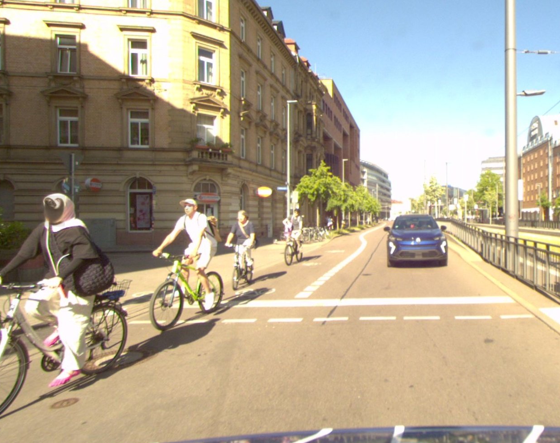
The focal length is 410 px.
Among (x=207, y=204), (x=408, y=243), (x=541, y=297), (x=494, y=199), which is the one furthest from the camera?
(x=494, y=199)

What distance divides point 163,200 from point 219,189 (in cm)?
295

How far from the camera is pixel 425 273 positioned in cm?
1083

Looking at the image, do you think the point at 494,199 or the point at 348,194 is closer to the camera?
the point at 348,194

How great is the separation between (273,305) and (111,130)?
20.3m

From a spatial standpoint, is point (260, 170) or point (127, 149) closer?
point (127, 149)

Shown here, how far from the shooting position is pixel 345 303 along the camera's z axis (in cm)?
789

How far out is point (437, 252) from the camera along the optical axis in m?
11.3

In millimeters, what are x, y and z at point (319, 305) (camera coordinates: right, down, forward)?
(783, 1587, 7847)

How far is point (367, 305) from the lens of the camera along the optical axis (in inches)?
296

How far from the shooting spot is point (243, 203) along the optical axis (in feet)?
96.6

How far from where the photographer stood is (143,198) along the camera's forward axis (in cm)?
2589

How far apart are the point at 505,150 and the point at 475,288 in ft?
12.3

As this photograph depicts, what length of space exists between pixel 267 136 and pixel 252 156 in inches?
138

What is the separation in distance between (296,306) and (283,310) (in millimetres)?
329

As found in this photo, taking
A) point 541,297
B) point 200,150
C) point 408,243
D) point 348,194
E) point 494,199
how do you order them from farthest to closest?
point 494,199 → point 348,194 → point 200,150 → point 408,243 → point 541,297

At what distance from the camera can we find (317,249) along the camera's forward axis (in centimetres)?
2190

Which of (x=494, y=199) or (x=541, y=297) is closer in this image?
(x=541, y=297)

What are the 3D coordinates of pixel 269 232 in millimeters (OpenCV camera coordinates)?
(-477, 874, 32422)

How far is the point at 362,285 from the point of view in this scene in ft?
31.9

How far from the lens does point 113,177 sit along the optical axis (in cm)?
2554

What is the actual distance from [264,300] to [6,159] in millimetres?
22379

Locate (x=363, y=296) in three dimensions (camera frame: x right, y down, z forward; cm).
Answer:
(176, 156, 839)
